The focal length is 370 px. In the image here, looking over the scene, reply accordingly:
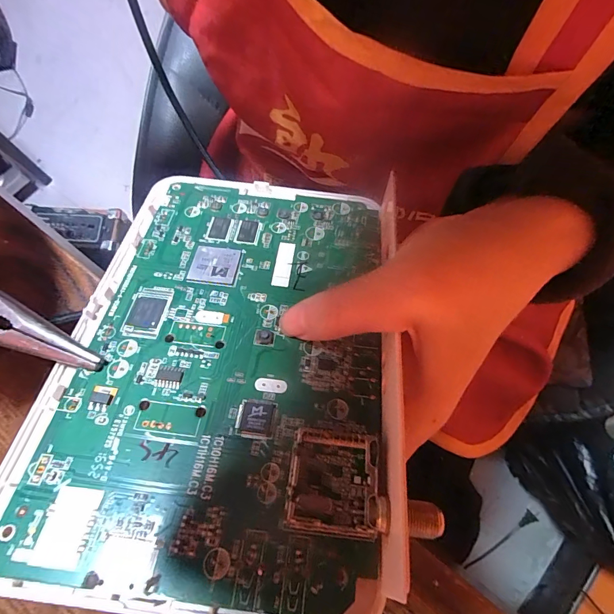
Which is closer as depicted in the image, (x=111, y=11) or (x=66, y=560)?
(x=66, y=560)

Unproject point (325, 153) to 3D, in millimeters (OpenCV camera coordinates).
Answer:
(11, -91, 223)

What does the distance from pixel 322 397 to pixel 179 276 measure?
0.08 metres

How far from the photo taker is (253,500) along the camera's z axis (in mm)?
105

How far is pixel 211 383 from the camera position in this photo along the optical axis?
126 mm

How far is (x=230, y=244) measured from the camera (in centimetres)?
16.6

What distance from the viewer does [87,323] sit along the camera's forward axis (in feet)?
0.48

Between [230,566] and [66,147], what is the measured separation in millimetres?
1283

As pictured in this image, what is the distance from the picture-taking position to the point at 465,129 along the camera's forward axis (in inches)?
7.30

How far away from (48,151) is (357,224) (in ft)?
3.96

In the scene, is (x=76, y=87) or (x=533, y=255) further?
(x=76, y=87)

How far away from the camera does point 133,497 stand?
0.343ft

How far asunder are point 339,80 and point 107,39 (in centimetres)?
135.7

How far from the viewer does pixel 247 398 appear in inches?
4.88

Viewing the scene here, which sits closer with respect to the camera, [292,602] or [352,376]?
[292,602]

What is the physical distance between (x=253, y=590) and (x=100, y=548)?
0.04m

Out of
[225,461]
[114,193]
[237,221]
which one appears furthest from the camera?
[114,193]

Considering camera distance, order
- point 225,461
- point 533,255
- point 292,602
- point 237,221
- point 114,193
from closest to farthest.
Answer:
point 292,602, point 225,461, point 533,255, point 237,221, point 114,193

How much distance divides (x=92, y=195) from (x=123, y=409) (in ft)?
3.78

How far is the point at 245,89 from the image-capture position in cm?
22.6

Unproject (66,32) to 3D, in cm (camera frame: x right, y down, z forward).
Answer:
(-70.1, -79.6, 110.4)

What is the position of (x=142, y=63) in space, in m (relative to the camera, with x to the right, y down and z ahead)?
(-0.516, -0.760, 1.183)

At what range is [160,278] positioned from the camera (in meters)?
0.15
